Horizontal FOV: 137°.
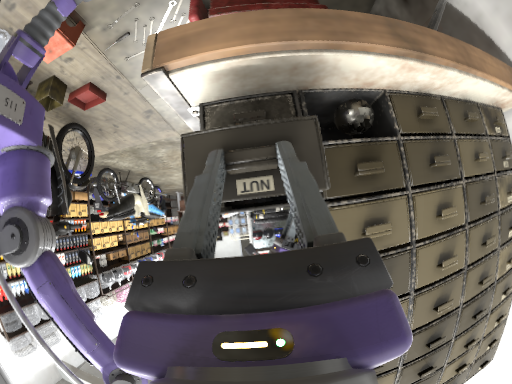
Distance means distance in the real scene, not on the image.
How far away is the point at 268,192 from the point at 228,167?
39mm

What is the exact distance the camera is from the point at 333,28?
181 mm

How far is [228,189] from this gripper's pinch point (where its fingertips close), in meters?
0.034

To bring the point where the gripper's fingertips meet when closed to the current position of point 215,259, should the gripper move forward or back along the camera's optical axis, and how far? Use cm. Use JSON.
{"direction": "back", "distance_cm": 10.1}

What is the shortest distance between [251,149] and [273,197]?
17.8cm

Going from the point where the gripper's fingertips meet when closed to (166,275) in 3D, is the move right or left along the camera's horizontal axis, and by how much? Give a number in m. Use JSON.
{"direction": "left", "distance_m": 0.024}

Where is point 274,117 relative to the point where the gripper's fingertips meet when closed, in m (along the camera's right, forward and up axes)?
(0.029, 0.109, 0.071)

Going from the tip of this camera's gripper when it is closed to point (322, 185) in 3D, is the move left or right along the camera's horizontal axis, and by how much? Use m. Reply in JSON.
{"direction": "right", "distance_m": 0.059}

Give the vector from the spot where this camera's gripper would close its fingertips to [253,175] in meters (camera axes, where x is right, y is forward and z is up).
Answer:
(0.002, 0.008, -0.016)

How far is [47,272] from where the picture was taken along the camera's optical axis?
234 millimetres

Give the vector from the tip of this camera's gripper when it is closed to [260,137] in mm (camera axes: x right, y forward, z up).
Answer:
(8, 10, 17)

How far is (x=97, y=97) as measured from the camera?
1.193m

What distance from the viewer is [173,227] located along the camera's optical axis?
24.497 ft

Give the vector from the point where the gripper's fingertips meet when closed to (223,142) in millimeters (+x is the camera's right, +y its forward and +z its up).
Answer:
(-24, 12, 13)

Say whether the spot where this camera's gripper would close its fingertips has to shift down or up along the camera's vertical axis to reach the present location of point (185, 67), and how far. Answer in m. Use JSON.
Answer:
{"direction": "up", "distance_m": 0.110}

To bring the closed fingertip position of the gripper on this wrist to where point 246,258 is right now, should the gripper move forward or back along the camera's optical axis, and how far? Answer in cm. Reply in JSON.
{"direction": "back", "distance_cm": 10.2}

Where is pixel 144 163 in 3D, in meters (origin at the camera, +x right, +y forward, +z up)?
(-1.871, 3.234, 0.478)

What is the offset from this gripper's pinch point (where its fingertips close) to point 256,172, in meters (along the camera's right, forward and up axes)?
(0.004, 0.008, -0.013)

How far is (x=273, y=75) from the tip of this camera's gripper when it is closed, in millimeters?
137

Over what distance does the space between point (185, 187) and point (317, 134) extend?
0.122m
